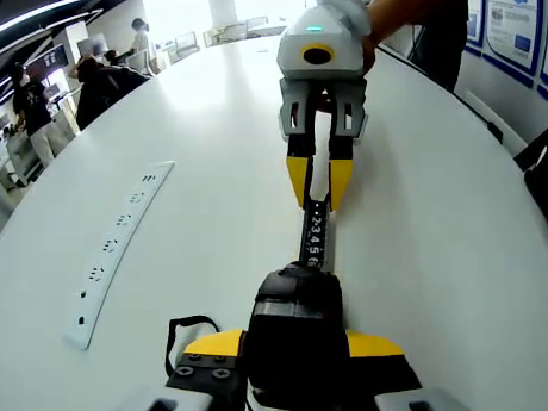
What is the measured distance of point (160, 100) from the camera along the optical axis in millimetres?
678

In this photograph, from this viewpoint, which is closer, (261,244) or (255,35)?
(261,244)

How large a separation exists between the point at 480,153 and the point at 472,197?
0.13 meters

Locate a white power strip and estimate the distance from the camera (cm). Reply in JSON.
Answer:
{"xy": [117, 243], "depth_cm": 26.9}

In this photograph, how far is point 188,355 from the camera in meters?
0.08

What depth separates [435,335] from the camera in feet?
0.48

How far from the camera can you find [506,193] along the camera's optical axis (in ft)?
0.75

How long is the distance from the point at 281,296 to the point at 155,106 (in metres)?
0.72

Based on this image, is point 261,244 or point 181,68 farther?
point 181,68

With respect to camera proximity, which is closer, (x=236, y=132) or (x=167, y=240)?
(x=167, y=240)

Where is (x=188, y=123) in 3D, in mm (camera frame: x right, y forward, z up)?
(-180, 484, 171)

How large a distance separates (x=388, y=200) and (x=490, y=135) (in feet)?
1.06

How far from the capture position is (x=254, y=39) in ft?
4.80

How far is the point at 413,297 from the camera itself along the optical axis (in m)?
0.17

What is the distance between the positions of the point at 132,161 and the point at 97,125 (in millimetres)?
504

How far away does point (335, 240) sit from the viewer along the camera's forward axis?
23.0cm

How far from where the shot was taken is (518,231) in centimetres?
18.7

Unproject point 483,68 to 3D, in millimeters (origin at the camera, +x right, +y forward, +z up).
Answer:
(1819, 1404, 1291)

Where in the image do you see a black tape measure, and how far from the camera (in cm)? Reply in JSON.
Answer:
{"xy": [296, 328], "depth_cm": 9.6}
